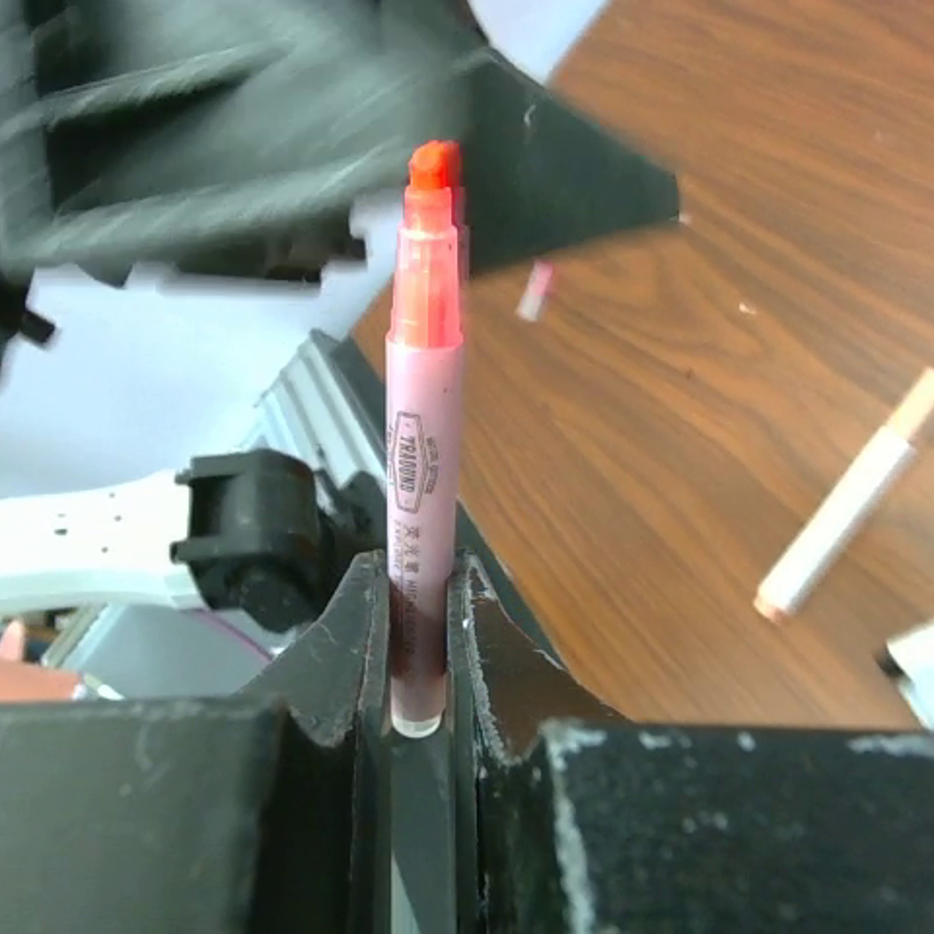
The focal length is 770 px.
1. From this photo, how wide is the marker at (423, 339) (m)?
0.011 m wide.
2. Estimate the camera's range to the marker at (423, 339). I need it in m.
Close to 0.107 m.
